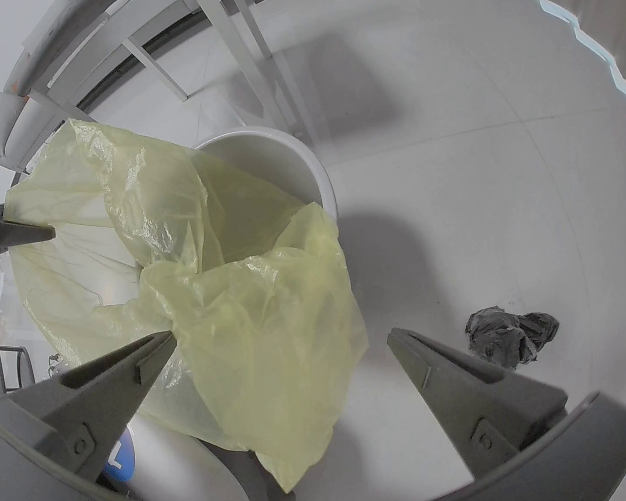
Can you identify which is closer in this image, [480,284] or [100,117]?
[480,284]

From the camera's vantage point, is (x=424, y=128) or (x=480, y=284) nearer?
(x=480, y=284)

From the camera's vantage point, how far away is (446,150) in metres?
0.39

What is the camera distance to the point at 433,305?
1.177ft

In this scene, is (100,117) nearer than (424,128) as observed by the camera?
No

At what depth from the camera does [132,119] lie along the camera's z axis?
0.70 metres

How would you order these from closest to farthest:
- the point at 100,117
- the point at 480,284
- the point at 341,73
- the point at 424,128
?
the point at 480,284 → the point at 424,128 → the point at 341,73 → the point at 100,117

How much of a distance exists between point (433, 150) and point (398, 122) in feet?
0.31

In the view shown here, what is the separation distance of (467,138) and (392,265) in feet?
0.98

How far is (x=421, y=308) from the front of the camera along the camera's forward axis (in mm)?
363

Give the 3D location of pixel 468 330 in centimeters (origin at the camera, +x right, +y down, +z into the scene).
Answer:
(24.1, 12.7, 31.6)

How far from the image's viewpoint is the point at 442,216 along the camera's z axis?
0.38m

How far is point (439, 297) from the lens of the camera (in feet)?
1.18

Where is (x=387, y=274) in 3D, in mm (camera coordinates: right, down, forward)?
(125, 41, 385)

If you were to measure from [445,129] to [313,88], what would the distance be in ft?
1.07

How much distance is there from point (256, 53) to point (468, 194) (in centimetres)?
75.8

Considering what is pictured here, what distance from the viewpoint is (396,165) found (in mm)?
410

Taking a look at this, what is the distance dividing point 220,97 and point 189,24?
0.76 m

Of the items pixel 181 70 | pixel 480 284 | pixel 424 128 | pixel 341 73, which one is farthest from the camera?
pixel 181 70

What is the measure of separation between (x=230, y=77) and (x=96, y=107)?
123.1 centimetres

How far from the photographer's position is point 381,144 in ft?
1.39

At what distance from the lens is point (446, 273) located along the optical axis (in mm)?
362

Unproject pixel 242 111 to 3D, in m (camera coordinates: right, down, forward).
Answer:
(-0.184, -0.376, 0.530)
